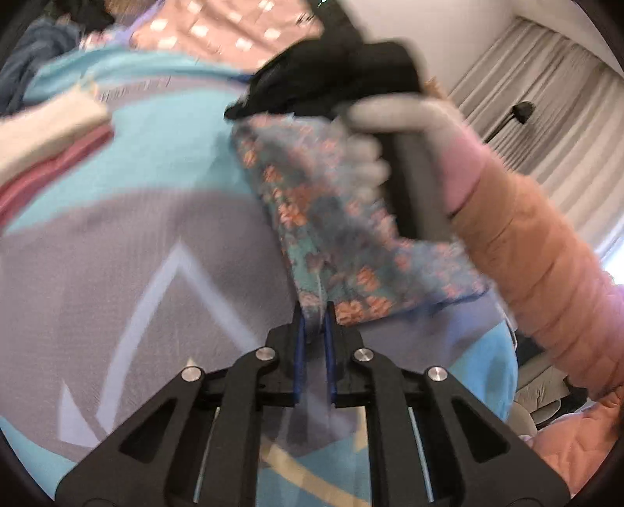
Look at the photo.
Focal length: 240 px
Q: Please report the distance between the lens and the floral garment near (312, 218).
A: Looking through the camera, the floral garment near (312, 218) is about 18.0 cm away.
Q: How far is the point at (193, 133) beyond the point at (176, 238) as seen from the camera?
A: The difference in camera distance, the point at (193, 133) minus the point at (176, 238), is 7.5 cm.
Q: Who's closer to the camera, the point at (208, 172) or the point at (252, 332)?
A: In the depth comparison of the point at (208, 172) and the point at (252, 332), the closer one is the point at (252, 332).
